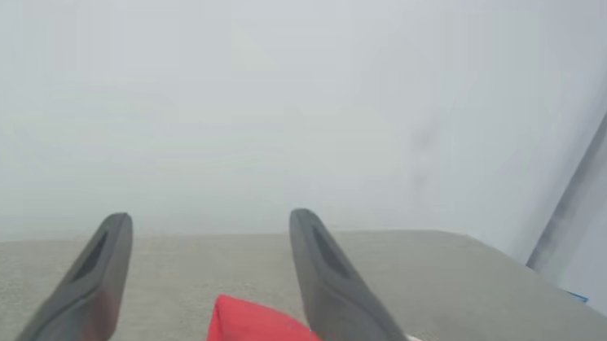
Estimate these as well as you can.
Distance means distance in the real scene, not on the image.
how far the point at (305, 76) from the point at (503, 65)
Reply in plain English.
Answer:
My estimate is 0.44m.
Tell me whether the point at (143, 195) is closer to the camera than the point at (503, 65).
Answer:
yes
Is the point at (539, 248) or the point at (305, 76) the nearer one? Reply in plain English.
Answer:
The point at (305, 76), it seems.
How far does the point at (290, 326) sit from the point at (534, 230)? Reply in plain English.
Answer:
Looks like 1.10m.
Tell me how far into the scene the point at (534, 230) sits, measured from the camera. Reply in plain English.
Answer:
Close to 1.17m.
